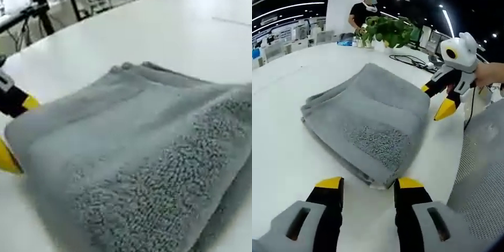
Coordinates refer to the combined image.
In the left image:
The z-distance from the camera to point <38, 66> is 51.0 cm.
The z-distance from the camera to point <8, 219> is 19.2 cm.
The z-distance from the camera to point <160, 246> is 10.4 cm.
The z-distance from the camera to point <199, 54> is 34.6 cm.
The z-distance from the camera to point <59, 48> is 58.2 cm.
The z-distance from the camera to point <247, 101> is 13.2 cm.
